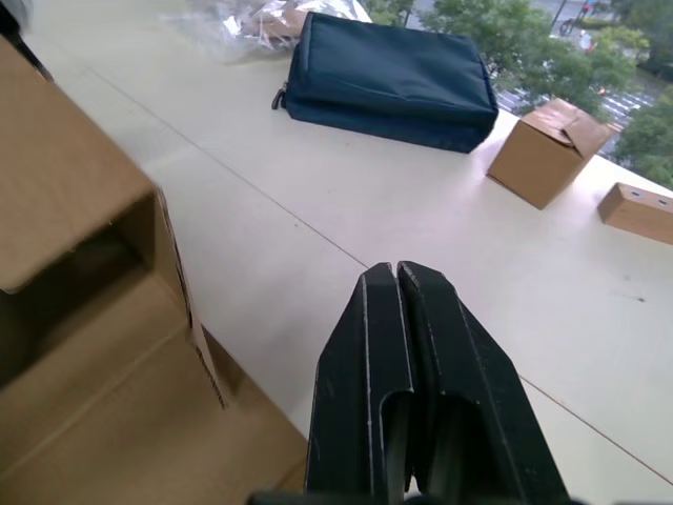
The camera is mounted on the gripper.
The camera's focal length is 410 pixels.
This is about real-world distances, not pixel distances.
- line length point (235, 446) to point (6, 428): 10.6 cm.
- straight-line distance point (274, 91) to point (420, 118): 16.1 cm.
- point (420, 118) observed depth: 43.2 cm.
